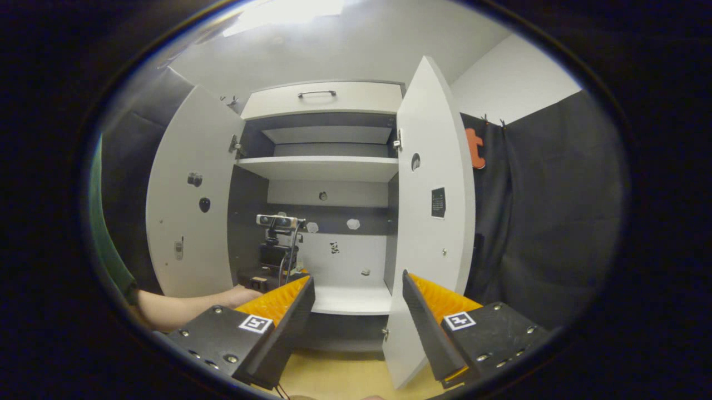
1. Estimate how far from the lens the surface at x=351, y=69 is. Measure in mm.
around 1507 mm
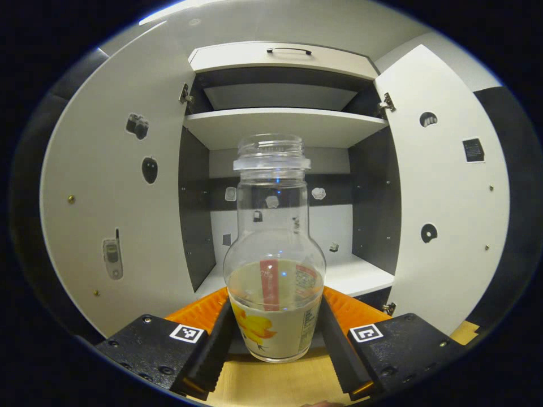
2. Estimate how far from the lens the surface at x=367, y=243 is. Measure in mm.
around 498 mm
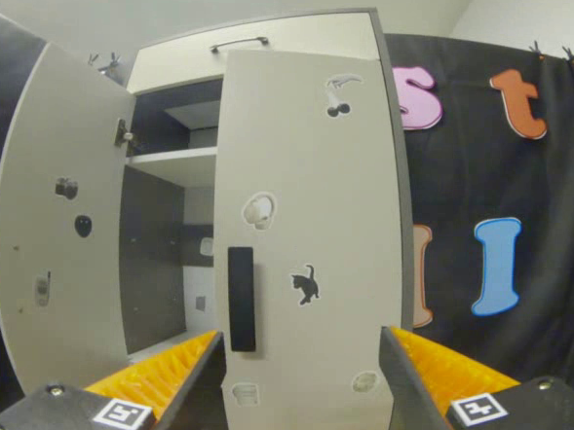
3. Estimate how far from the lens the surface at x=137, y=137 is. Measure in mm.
around 577 mm
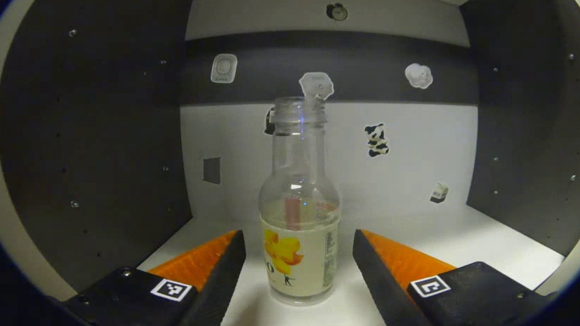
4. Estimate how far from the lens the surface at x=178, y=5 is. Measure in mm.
around 224 mm
